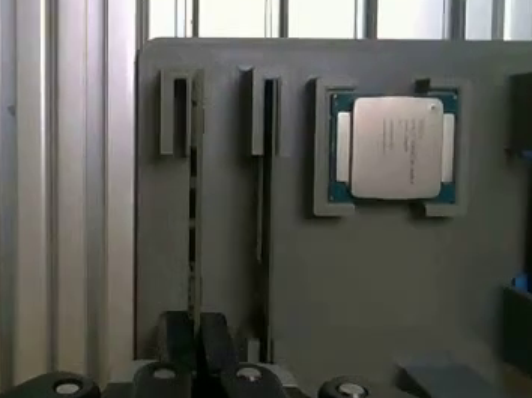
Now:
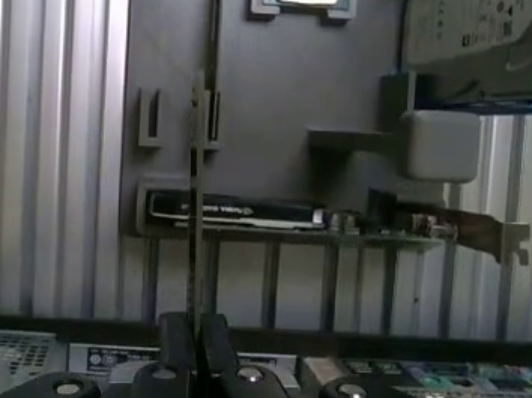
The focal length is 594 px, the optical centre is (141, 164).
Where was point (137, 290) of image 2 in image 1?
out of view
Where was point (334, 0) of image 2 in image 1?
[435, 192]
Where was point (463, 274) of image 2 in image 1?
out of view
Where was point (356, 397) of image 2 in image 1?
on the gripper
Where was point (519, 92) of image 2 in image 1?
out of view
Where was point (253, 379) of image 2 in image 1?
on the gripper
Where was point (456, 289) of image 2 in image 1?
out of view
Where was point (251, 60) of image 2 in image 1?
[314, 274]
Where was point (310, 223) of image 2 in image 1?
out of view
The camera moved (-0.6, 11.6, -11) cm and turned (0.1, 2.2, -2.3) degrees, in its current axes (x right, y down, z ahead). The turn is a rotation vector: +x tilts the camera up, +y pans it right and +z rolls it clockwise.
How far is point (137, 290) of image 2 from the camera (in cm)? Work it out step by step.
Match in image 1: out of view, so can't triangulate
Estimated depth: about 38.4 cm
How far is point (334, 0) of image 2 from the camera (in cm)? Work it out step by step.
Match in image 1: (435, 192)
Lens distortion: small
Without the rotation = (435, 192) rotated by (-0.1, -2.2, 2.3) degrees = (406, 204)
Parallax in y = 204 - 0 = 204 px
Pixels from centre = 204 - 164 = 40 px
Depth = (focal length * move down - pixels from centre * move ahead) / parallax = (594 * 11.6 - 40 * (-11)) / 204 = (6890.4 - (-440)) / 204 = 7330.4 / 204 = 35.9 cm
